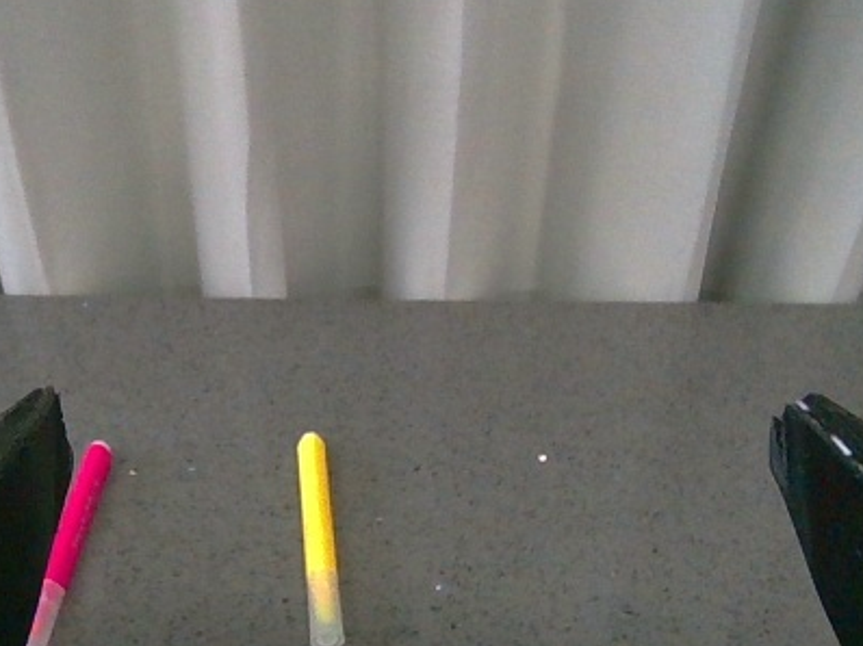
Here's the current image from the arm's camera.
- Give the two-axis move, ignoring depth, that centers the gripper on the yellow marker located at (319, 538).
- left 1.7 centimeters, down 28.5 centimeters
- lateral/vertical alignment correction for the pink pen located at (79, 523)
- left 14.4 centimeters, down 29.1 centimeters
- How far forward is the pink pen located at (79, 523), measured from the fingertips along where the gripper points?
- 23.5 centimeters
